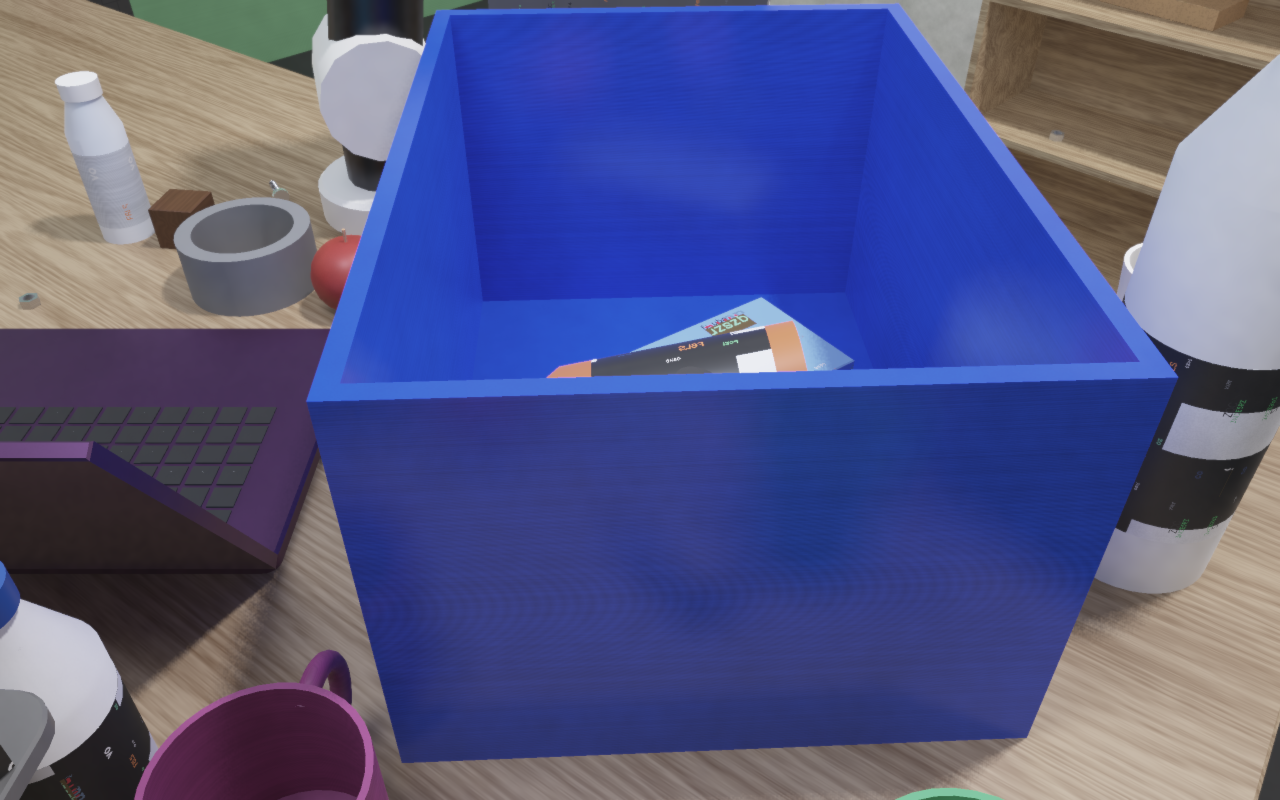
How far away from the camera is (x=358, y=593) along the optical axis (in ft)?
1.329

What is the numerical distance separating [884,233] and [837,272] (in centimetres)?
10.4

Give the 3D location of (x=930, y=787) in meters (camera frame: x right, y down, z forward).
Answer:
(0.135, 0.180, 0.472)

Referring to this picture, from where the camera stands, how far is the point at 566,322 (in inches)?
29.97

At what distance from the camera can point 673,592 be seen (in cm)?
41.3

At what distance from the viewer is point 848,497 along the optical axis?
1.259 feet

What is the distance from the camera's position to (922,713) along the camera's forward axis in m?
0.475

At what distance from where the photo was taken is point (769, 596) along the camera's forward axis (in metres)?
0.418

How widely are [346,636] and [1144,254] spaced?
44.5 centimetres

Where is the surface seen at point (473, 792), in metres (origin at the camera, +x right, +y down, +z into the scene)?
(-0.077, 0.181, 0.470)

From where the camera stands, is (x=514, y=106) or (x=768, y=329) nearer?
(x=768, y=329)

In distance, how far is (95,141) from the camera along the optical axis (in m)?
0.800

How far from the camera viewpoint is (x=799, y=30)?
664mm

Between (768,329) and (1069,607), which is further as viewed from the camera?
(768,329)

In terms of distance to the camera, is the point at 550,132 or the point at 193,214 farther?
the point at 193,214

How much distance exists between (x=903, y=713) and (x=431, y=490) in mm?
251

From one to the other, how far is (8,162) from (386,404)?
0.848 meters

